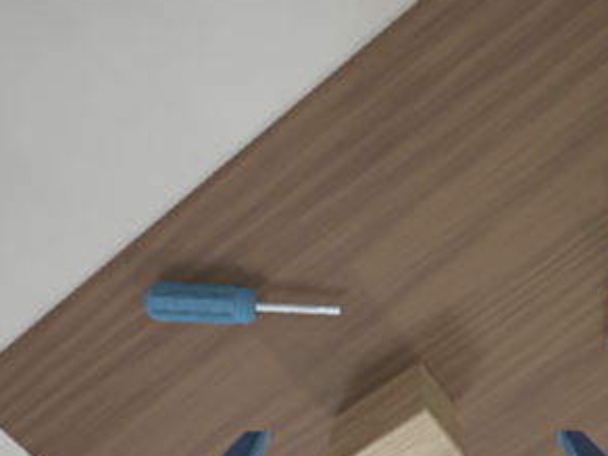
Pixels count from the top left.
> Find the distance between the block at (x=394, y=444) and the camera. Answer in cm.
22.9 centimeters.
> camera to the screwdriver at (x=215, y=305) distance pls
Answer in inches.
10.4 inches.
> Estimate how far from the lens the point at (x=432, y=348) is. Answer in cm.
26.9 centimeters.
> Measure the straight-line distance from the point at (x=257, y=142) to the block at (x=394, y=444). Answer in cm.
15.2 centimeters.
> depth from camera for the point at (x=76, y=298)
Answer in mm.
294 millimeters.
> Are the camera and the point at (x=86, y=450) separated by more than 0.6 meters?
No.
